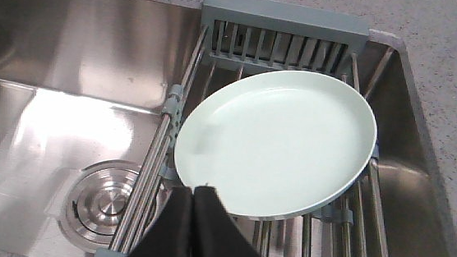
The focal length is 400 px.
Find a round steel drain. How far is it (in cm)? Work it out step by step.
Location: (108, 205)
Endpoints: (76, 245), (116, 161)
Apparent size = sqrt((116 - 76)^2 + (245 - 161)^2) = 93 px
Physical size: about 12.3 cm
Distance = focal length * physical size / apparent size = 400 * 12.3 / 93 = 52.9 cm
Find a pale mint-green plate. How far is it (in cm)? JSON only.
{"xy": [277, 142], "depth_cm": 39.5}
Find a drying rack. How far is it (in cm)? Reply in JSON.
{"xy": [285, 32], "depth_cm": 48.6}
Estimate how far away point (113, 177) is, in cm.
54.3
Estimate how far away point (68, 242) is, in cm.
47.6
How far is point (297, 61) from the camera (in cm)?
50.9
